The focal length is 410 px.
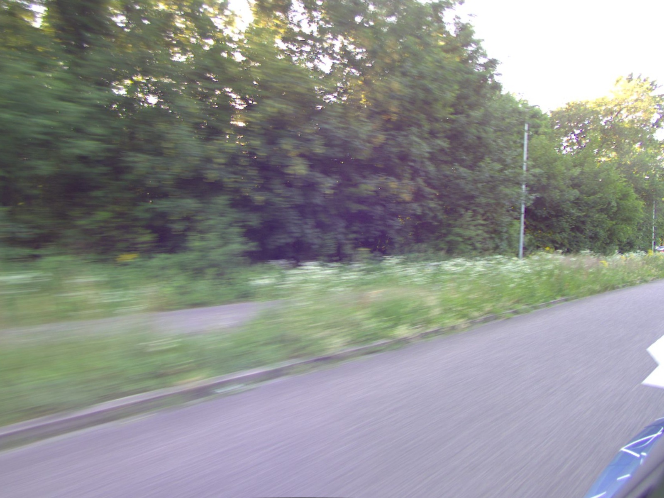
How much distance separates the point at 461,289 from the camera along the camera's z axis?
9.20 meters

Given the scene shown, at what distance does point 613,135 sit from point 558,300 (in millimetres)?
36347

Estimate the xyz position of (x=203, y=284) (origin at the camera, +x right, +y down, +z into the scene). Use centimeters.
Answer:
(-315, 84, 987)

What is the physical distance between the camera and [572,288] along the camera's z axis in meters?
12.8

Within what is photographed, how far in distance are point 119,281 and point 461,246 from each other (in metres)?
14.3

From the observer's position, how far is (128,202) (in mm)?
11583

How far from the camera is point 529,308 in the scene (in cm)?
1008

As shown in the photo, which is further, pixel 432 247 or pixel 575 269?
pixel 432 247

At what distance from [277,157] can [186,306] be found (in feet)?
16.4

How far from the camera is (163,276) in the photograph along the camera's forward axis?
9.61 meters

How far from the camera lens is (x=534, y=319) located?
8.75 m

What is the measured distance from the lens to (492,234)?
23.4 metres

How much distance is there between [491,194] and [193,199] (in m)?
13.4

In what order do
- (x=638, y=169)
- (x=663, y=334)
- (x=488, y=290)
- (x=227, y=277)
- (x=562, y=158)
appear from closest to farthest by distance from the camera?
(x=663, y=334) < (x=488, y=290) < (x=227, y=277) < (x=562, y=158) < (x=638, y=169)

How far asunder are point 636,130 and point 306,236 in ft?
139

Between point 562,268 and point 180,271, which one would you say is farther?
point 562,268

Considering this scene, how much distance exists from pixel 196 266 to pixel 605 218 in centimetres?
3443

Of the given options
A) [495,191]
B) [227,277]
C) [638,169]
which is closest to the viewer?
[227,277]

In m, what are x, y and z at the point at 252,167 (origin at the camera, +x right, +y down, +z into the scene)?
(-2.55, -2.50, 12.87)

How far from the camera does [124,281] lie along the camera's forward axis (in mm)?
8815

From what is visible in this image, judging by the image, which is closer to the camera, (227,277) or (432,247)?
(227,277)

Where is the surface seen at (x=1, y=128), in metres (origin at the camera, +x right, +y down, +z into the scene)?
(-7.18, -2.52, 8.43)

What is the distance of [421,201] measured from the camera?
55.9 ft
